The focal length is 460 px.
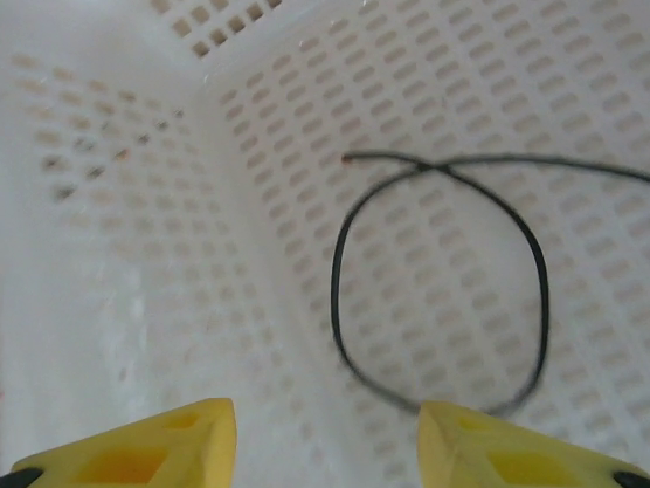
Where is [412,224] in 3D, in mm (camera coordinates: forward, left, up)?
(196, -37, 8)

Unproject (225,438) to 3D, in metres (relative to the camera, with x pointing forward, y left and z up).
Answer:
(0.085, 0.019, -0.037)

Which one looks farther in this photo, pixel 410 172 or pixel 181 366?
pixel 410 172

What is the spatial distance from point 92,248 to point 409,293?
12.1 cm

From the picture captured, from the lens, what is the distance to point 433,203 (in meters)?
0.194

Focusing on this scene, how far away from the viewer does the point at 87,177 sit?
0.508 feet

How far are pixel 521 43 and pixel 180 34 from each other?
149 mm

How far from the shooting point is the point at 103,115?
175 millimetres

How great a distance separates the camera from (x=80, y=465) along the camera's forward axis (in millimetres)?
64

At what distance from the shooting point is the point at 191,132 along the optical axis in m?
0.219

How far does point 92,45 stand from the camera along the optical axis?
0.586ft

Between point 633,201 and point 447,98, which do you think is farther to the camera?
point 447,98

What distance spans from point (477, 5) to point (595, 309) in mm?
135

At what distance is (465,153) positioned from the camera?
0.633ft

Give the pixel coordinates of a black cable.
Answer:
[544, 293]

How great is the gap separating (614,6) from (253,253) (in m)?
0.178

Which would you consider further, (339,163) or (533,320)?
(339,163)

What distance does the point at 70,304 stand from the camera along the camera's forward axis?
0.130 metres
